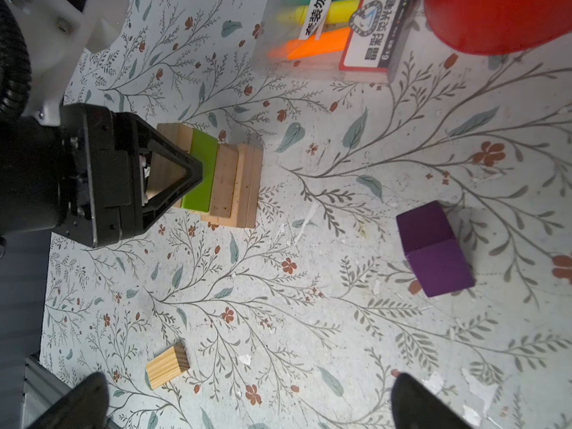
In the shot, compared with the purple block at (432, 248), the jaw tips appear lower.
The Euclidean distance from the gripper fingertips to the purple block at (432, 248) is 143 millimetres.
